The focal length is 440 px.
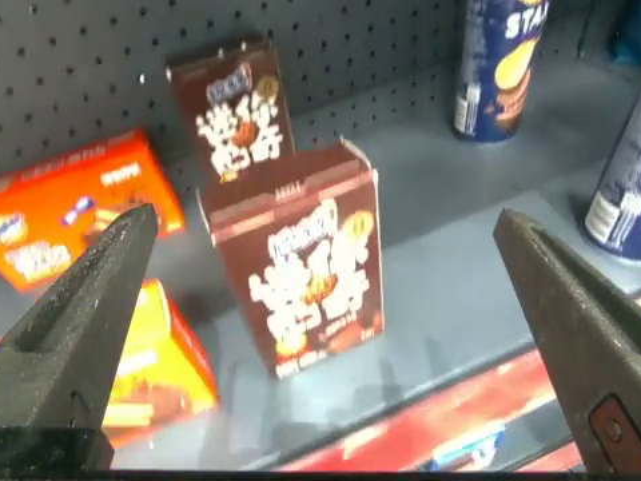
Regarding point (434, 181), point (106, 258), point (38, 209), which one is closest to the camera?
point (106, 258)

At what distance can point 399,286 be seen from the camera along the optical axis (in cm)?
36.2

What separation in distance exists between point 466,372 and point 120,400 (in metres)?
0.230

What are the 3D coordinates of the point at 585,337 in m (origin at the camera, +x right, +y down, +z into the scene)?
(0.049, 0.018, 0.083)

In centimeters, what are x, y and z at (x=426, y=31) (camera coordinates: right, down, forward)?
(11.0, -21.7, 46.2)

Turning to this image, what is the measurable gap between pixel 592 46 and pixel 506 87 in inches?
8.37

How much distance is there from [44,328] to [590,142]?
508 millimetres

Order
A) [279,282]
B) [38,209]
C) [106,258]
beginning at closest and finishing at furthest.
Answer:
1. [106,258]
2. [279,282]
3. [38,209]

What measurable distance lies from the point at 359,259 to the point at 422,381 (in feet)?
0.360

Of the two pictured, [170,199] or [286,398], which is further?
[170,199]

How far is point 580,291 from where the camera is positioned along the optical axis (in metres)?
0.088

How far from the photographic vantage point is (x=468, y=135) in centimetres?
46.8

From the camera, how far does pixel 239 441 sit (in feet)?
0.954

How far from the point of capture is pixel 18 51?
1.058 ft

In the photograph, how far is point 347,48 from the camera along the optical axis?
0.439m

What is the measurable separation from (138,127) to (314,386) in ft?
0.925

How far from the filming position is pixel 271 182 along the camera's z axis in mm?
226

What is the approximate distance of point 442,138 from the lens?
1.602 feet

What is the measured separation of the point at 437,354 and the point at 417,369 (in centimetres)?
1.9

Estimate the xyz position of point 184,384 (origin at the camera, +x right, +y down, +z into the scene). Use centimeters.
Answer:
(-8.6, 9.2, 27.2)

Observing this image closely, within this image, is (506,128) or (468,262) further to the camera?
(506,128)

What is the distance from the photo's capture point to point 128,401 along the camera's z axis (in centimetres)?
26.2
